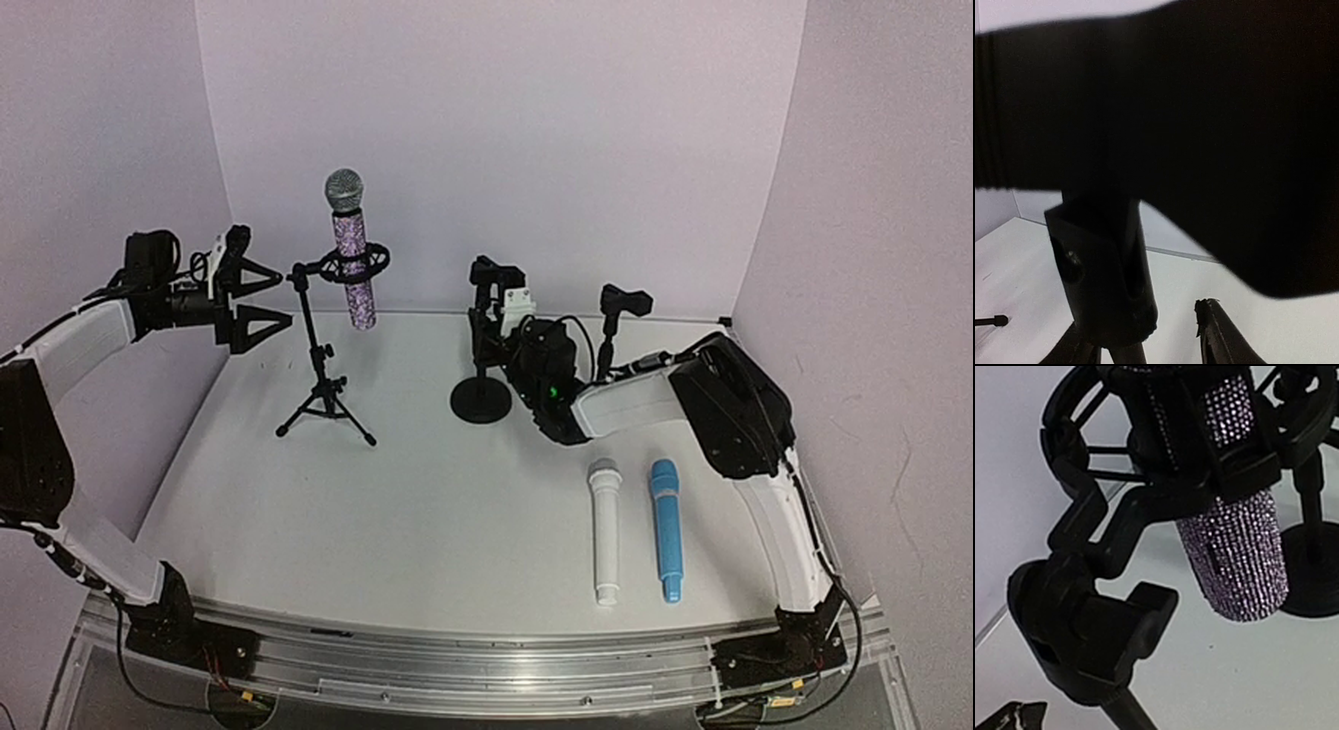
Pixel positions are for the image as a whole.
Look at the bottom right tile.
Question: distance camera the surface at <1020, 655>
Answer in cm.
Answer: 51.3 cm

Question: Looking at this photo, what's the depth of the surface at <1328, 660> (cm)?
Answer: 41.8 cm

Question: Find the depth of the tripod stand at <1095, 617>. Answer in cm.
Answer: 11.2 cm

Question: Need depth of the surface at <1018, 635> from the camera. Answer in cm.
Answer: 53.2 cm

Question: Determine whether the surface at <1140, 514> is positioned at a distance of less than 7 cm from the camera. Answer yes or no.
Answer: no

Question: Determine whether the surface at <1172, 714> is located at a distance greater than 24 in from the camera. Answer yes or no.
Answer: no

